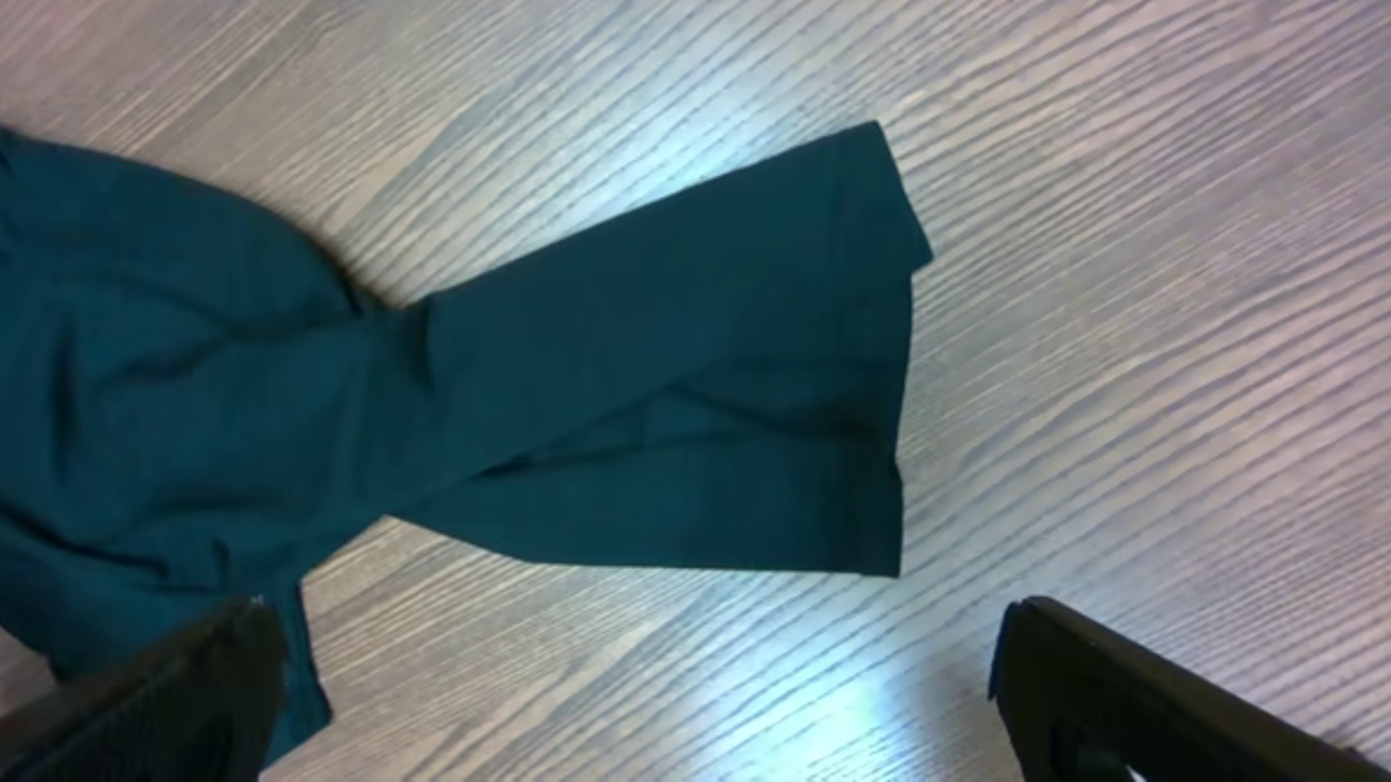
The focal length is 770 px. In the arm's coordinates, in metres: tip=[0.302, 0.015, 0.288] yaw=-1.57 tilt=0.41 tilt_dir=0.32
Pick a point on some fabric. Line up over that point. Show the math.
Fabric: pixel (623, 407)
Going straight down, the gripper lands at: (721, 399)
Gap right in the picture ≈ -0.050 m
Gap up in the picture ≈ -0.005 m
Picture right, in the arm's axes = (cos(yaw), sin(yaw)) = (cos(-1.57), sin(-1.57)) = (0.001, -1.000)
Picture up, in the arm's axes = (-sin(yaw), cos(yaw)) = (1.000, 0.001)
Move = gap right * picture right + gap up * picture up = -0.050 * (0.001, -1.000) + (-0.005) * (1.000, 0.001) = (-0.005, 0.050) m
Goal = tip + move = (0.302, 0.015) + (-0.005, 0.050) = (0.297, 0.065) m
Distance to move = sqrt((-0.005)^2 + 0.050^2) = 0.050 m
Lined up before moving (within 0.02 m)? 0.050 >= 0.02, so no
